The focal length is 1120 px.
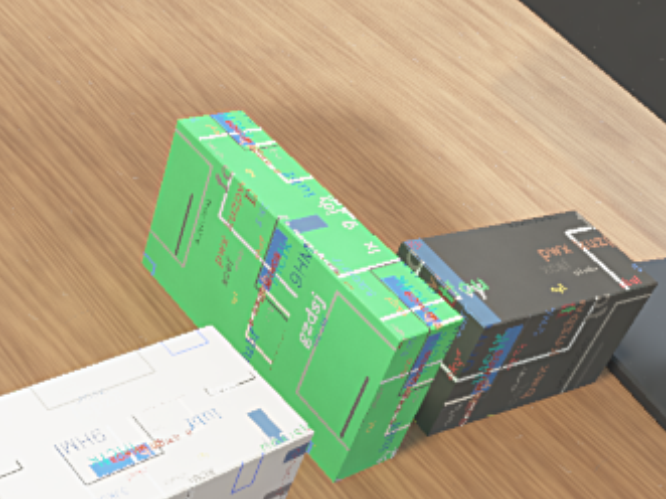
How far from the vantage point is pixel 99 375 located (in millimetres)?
416

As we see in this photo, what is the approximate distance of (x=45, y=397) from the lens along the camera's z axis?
39.8 cm

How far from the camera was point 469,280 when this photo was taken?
21.21 inches

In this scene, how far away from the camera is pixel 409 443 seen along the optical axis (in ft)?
1.792

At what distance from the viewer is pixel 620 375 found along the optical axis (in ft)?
2.095

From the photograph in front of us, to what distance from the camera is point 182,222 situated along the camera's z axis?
55.8cm
